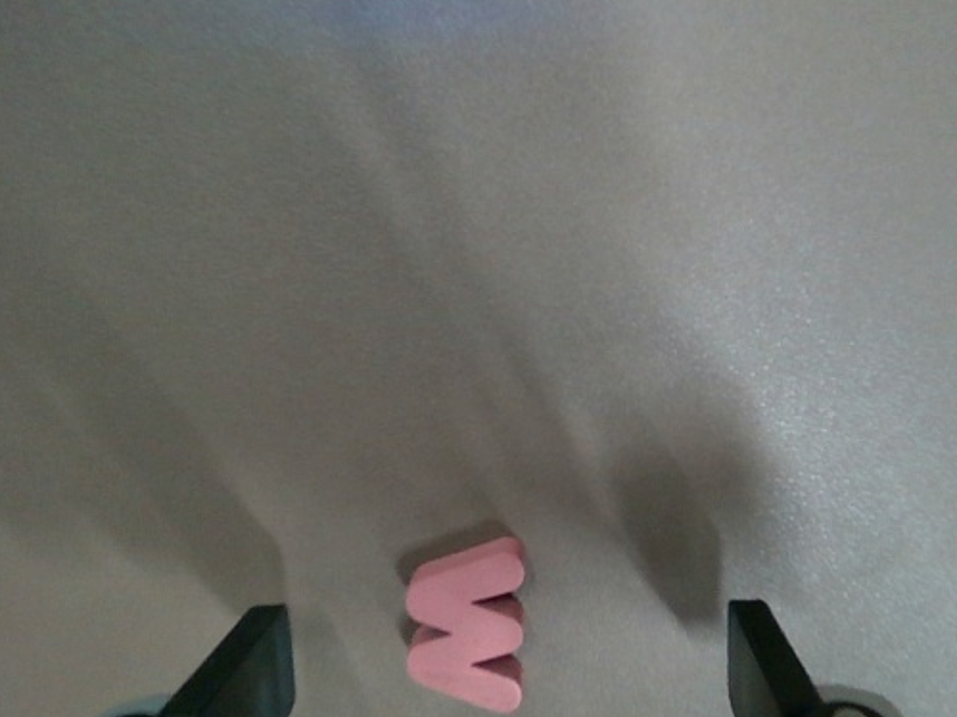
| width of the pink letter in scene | 2 cm |
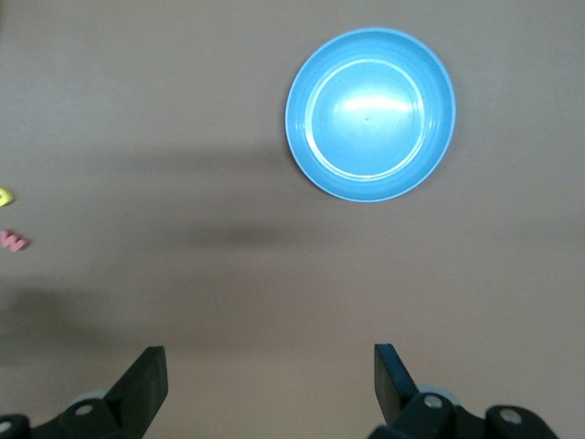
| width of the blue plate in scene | 19 cm |
